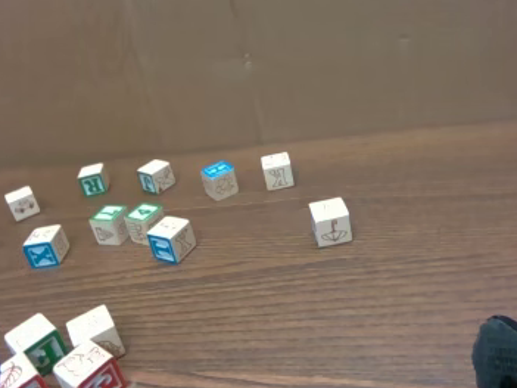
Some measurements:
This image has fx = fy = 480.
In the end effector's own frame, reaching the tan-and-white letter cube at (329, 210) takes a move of 69 millimetres to the right, 140 millimetres down and 293 millimetres forward.
